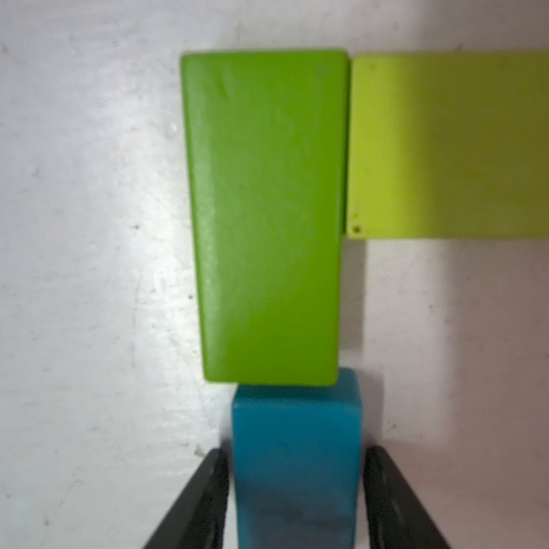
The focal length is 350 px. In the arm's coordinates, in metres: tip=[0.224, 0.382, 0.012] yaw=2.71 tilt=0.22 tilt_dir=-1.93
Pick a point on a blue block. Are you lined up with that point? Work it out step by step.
Blue block: pixel (296, 416)
Where the gripper would land: (303, 467)
Offset right in the picture ≈ -0.001 m
Offset up in the picture ≈ 0.025 m
Picture right, in the arm's axes = (cos(yaw), sin(yaw)) = (cos(2.71), sin(2.71)) = (-0.908, 0.418)
Picture up, in the arm's axes = (-sin(yaw), cos(yaw)) = (-0.418, -0.908)
Move = offset right × picture right + offset up × picture up = -0.001 × (-0.908, 0.418) + 0.025 × (-0.418, -0.908) = (-0.010, -0.023) m
Target = tip + move = (0.224, 0.382) + (-0.010, -0.023) = (0.214, 0.359) m
Distance to move = √((-0.010)² + (-0.023)²) = 0.025 m
Lined up (within 0.02 m)? 0.025 ≥ 0.02, so no
